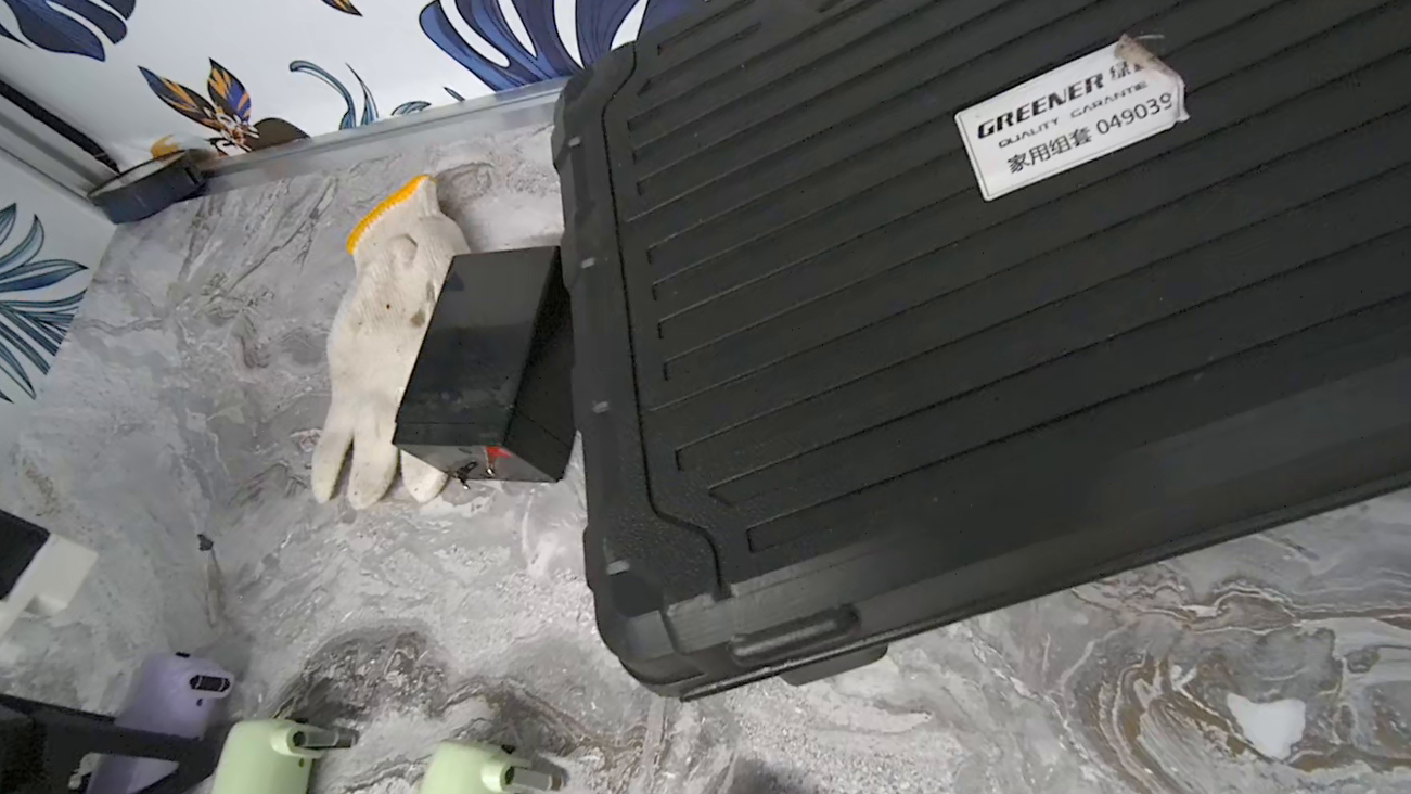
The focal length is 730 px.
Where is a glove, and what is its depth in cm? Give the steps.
Position in the image: (402, 243)
Edges: (376, 501), (406, 186)
Size in the image = sqrt((406 - 376)^2 + (501 - 186)^2) = 316 px
Real size ≈ 19.6 cm
Distance from the camera = focal length * real size / size in the image = 730 * 19.6 / 316 = 45.3 cm
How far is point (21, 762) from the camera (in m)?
0.29
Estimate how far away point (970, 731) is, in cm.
26.3
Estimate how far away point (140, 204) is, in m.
0.60
